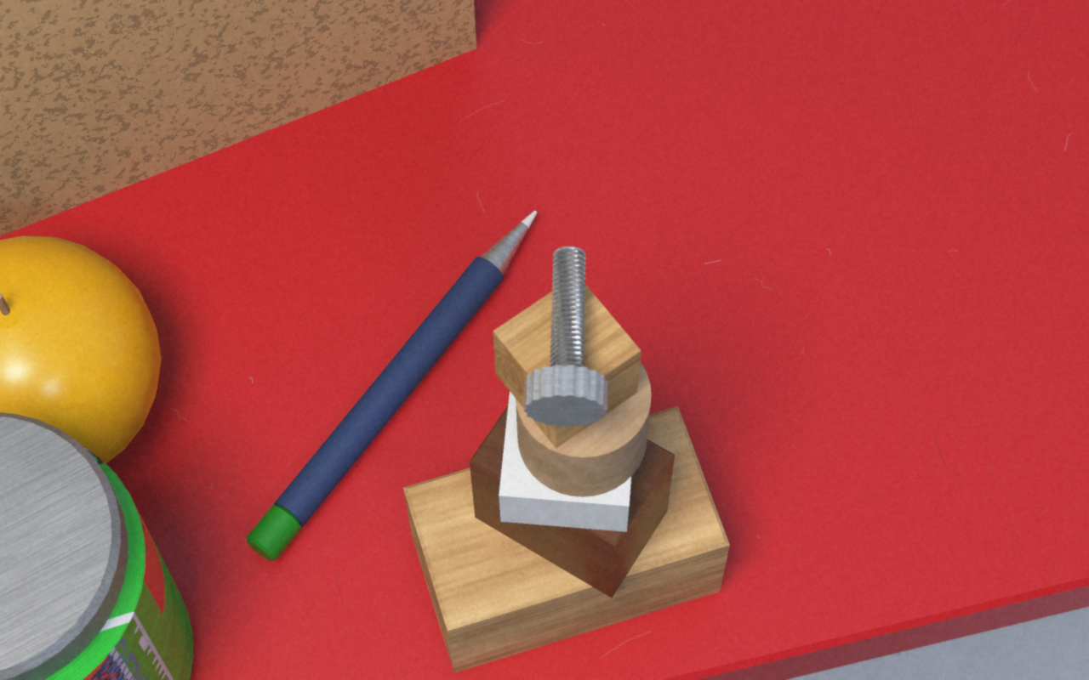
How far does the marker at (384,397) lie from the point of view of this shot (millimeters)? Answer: around 683 millimetres
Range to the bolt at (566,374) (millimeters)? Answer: around 499 millimetres
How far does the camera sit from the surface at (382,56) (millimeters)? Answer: around 728 millimetres
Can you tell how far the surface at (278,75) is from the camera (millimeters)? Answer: around 711 millimetres
